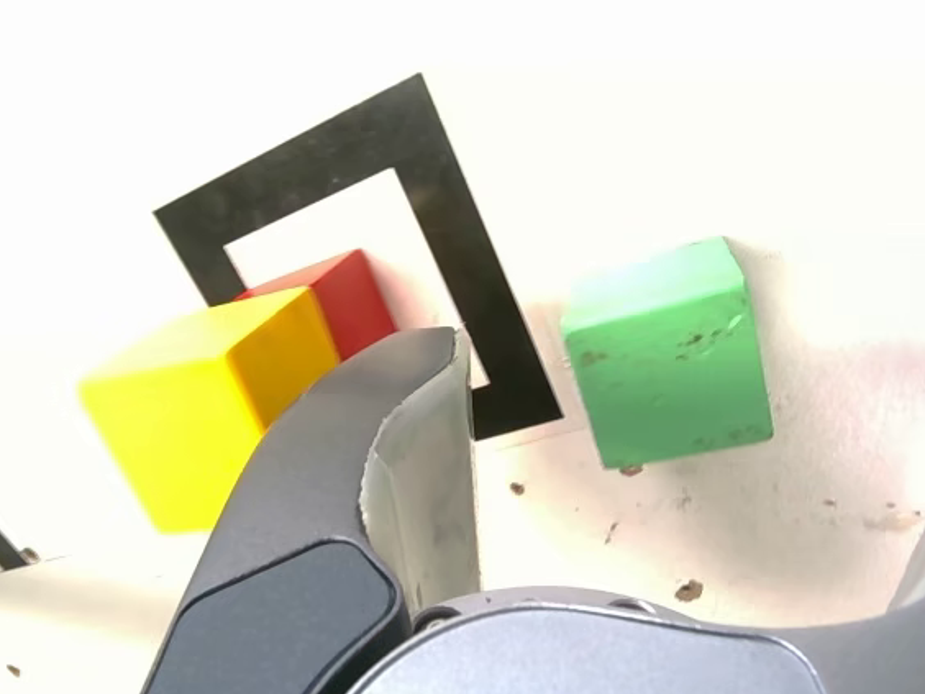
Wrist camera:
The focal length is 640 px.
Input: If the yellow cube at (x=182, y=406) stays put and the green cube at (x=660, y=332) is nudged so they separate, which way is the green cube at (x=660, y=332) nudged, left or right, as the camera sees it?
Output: right
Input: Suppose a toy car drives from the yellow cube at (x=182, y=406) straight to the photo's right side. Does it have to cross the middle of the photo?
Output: yes
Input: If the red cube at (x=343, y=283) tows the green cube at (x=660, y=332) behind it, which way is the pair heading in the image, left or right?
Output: left
